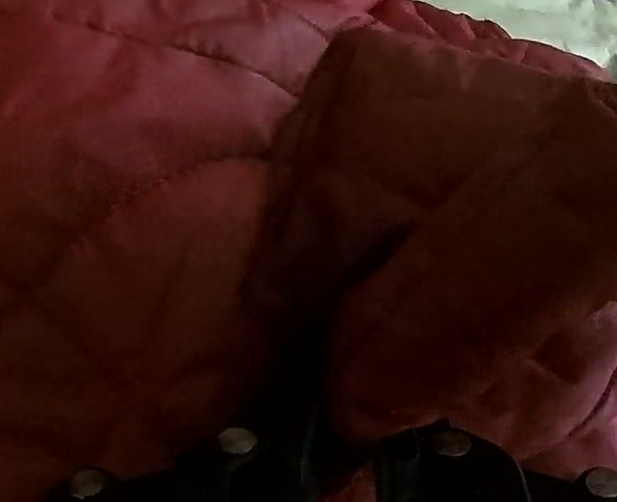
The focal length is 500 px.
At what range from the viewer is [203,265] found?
0.334ft

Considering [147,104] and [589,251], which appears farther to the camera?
[147,104]

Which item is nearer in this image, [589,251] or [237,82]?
[589,251]

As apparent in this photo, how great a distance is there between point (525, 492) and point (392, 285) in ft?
0.149

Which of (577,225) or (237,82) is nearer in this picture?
(577,225)

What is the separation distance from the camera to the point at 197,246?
10.1 centimetres

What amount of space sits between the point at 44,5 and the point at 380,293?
0.369 ft

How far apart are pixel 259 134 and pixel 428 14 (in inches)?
7.72

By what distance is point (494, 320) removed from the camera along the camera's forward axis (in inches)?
3.27

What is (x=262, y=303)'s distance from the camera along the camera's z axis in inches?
4.26

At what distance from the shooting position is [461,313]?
8.5cm

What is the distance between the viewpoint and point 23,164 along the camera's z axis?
9.4 centimetres

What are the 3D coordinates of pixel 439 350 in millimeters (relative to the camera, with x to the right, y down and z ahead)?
(23, 18, 87)

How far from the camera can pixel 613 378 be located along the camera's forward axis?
0.129m

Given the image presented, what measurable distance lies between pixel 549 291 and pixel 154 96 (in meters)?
0.091

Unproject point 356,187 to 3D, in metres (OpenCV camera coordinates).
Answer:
(0.010, -0.013, 0.106)

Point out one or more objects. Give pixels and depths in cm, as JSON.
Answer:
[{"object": "red quilted jacket", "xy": [61, 173], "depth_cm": 9.6}]

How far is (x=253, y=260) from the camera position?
0.107m
